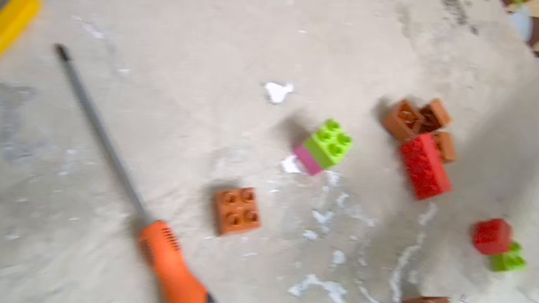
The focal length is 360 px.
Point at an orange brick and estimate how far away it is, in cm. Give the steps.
Location: (237, 211)
Edge pixels: (214, 214), (257, 206)
Size in pixels = sqrt((257 - 214)^2 + (214 - 206)^2) = 44 px
Physical size ≈ 3.5 cm
Depth = focal length * physical size / size in pixels = 360 * 3.5 / 44 = 28.6 cm
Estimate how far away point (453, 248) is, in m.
0.408
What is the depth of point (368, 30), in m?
0.457
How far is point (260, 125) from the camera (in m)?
0.340
